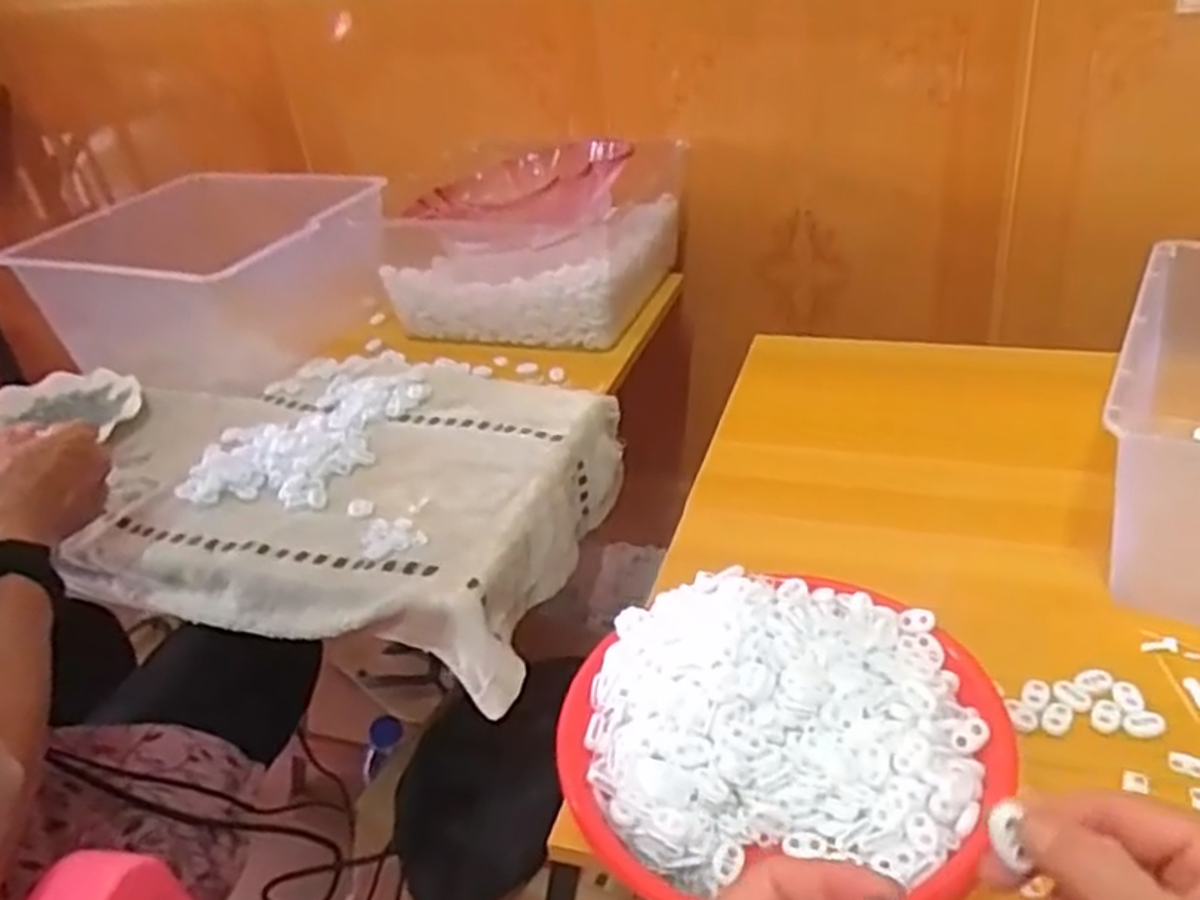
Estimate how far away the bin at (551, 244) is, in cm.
106.2
